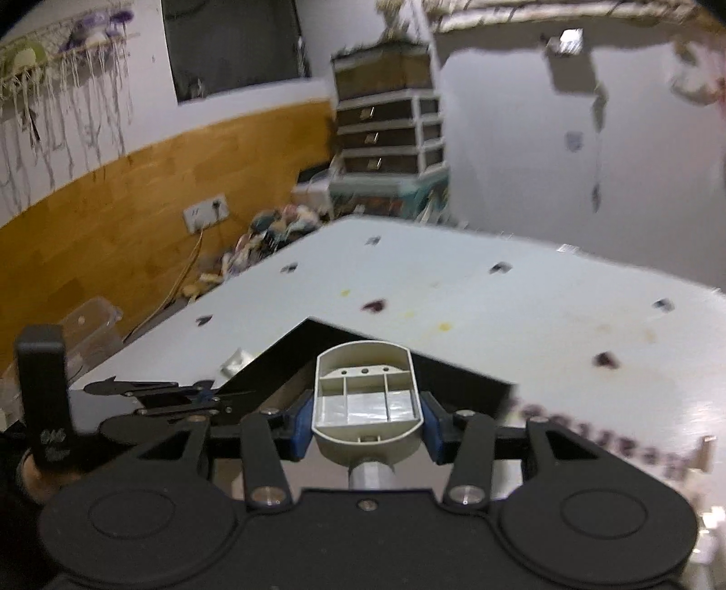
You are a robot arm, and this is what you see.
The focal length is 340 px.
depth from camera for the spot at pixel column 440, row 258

Approximately 51.2 cm.

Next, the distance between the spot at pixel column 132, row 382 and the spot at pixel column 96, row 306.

Just about 66.7 cm.

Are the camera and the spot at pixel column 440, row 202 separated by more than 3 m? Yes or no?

no

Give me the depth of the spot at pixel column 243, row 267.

About 98.3 cm from the camera.

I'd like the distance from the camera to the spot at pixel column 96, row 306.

I'd estimate 65.3 cm.

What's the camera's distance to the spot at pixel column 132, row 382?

Close to 22.2 cm.

